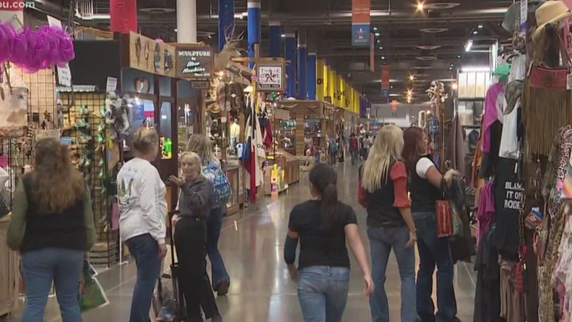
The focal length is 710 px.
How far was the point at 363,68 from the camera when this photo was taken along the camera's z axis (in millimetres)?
41670

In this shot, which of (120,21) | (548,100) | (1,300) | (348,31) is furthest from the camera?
(348,31)

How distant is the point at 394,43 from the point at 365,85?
24069 millimetres

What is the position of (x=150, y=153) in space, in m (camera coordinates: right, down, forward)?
(-0.96, -0.05, 5.02)

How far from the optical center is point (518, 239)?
471 centimetres

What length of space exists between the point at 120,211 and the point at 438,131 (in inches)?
319

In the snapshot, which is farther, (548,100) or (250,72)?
(250,72)

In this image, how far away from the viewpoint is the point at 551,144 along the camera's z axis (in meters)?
3.84

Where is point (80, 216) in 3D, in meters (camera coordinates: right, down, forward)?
(-1.19, 0.32, 4.14)

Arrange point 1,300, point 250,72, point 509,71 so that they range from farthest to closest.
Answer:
point 250,72
point 1,300
point 509,71

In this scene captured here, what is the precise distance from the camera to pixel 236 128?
586 inches

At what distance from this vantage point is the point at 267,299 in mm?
6542

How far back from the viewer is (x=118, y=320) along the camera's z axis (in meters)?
5.84

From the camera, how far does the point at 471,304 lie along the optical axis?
20.4 ft

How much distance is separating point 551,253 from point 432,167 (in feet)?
5.24

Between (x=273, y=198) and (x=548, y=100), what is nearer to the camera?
(x=548, y=100)

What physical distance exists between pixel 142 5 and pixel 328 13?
19.1 ft

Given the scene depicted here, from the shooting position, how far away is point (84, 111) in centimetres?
792

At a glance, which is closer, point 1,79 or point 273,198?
point 1,79

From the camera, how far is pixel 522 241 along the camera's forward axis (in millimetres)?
4449

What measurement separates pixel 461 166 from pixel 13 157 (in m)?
4.62

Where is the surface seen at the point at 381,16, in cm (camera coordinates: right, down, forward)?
(296, -448, 2209)

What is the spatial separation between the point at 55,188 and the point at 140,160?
1073 millimetres
